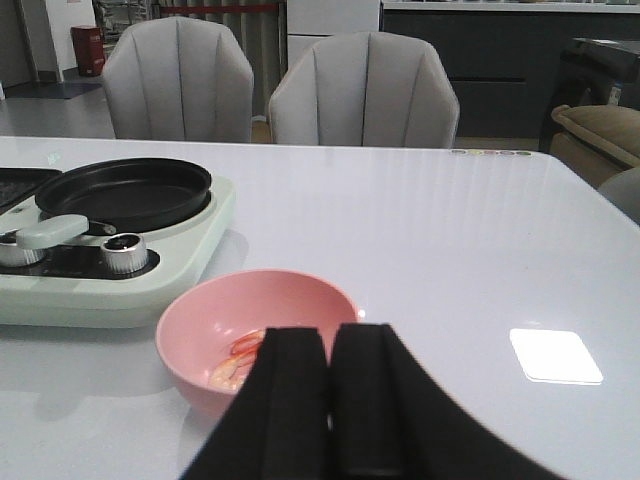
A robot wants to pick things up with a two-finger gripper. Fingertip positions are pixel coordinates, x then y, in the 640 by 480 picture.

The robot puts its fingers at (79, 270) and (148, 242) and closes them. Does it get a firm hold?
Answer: Yes

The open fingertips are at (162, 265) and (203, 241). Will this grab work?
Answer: No

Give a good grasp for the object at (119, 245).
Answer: [[87, 266], [161, 253]]

